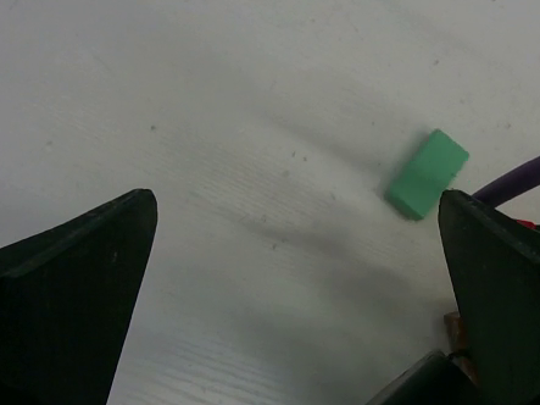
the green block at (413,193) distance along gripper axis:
11 centimetres
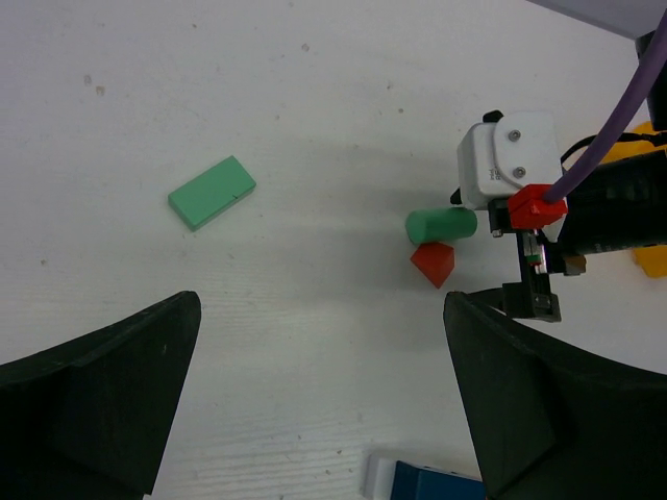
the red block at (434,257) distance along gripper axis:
16 centimetres
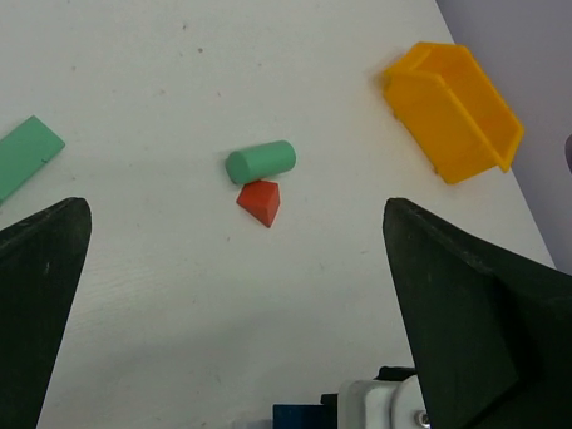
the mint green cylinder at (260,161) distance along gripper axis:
19 centimetres
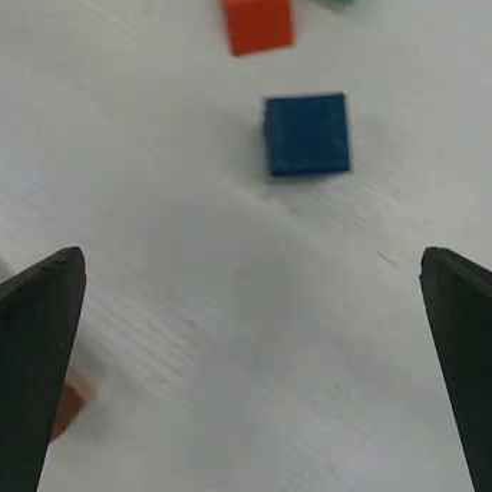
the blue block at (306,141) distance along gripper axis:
5 centimetres
